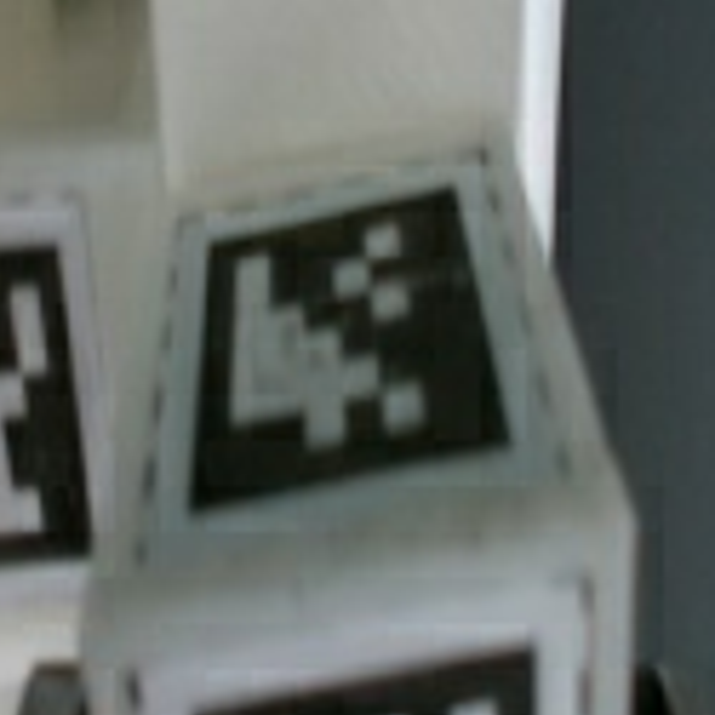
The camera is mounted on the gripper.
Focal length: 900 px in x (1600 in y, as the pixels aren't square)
Input: Is pixel (20, 237) further back in the scene than pixel (592, 317)?
a. Yes
b. No
Output: b
Input: how about pixel (712, 523), is it farther than 90 mm from the camera
a. Yes
b. No
Output: a
Input: What's the z-distance of pixel (540, 197) from the camera?
a. 156 mm
b. 73 mm
c. 34 mm
Output: a
Input: Does pixel (620, 214) lie farther from the camera than pixel (237, 31)?
a. Yes
b. No
Output: a
Input: What's the camera depth reading for pixel (649, 609)?
a. 1028 mm
b. 218 mm
c. 474 mm
d. 2232 mm
Output: b
Input: Could you tell me how far apart pixel (20, 237) and pixel (237, 31) really are?
a. 5 mm
b. 3 mm
c. 23 mm
d. 11 mm
Output: c
